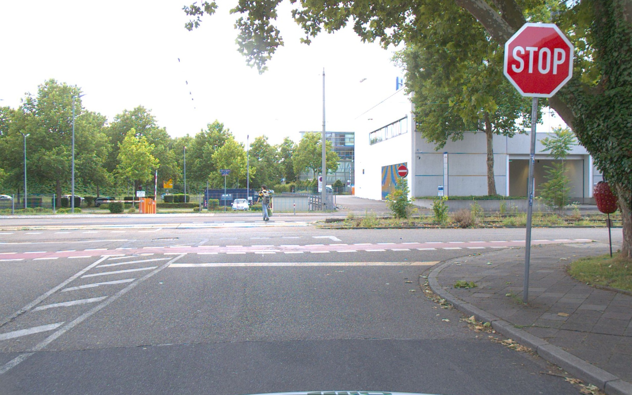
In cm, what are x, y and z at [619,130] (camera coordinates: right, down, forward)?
(475, -97, 847)

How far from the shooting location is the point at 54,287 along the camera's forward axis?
327 inches

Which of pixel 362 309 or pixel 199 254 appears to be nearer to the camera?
pixel 362 309

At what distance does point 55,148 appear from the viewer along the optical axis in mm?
75159

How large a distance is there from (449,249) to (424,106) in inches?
979

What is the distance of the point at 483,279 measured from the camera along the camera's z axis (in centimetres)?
894

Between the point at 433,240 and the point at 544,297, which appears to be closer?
the point at 544,297

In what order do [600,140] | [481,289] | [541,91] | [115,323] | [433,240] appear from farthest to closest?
1. [433,240]
2. [600,140]
3. [481,289]
4. [541,91]
5. [115,323]

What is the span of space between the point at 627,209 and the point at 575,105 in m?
1.89

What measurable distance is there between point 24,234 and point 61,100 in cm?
6125

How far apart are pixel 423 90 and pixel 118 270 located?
7149mm

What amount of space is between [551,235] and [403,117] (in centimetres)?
3080

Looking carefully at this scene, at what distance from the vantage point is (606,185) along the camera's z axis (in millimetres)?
10155

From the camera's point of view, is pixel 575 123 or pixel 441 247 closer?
pixel 575 123

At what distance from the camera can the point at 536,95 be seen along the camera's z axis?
685 cm

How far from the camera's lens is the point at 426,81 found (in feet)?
37.7

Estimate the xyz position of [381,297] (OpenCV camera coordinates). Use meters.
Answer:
(0.90, 1.47, 7.92)

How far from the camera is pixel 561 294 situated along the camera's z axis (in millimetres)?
7279

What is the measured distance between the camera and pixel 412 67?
11.4 meters

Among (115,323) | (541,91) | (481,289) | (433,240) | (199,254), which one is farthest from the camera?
(433,240)

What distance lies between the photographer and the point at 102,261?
1152 centimetres

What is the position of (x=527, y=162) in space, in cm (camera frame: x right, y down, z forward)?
(2290, -339, 5886)

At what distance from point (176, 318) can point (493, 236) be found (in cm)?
1320
